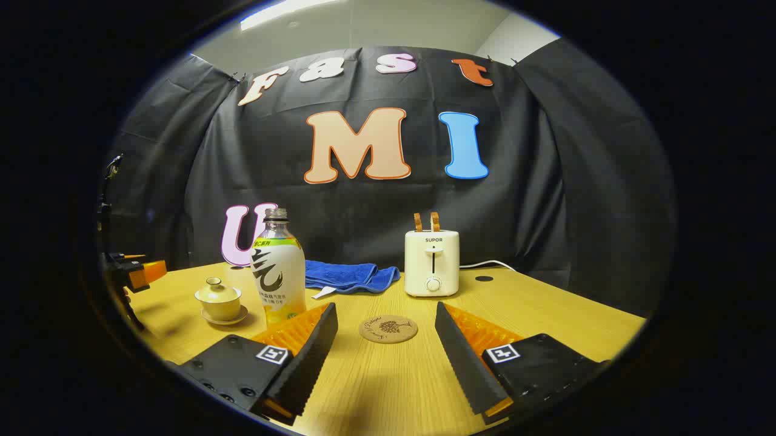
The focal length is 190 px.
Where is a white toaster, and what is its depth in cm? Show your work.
Pixel: (432, 249)
Edge pixels: (405, 263), (459, 263)
Apparent span = 459 − 405 = 54 px
Real span ≈ 12.1 cm
Distance = focal length × real span ÷ apparent span = 190 × 12.1 ÷ 54 = 42.6 cm
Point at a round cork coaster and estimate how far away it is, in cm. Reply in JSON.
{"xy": [386, 329], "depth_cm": 27.3}
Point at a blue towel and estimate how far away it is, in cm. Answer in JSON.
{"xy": [348, 277], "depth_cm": 53.8}
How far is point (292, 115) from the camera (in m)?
0.633
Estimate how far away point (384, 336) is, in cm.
24.9
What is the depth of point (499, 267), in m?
0.619
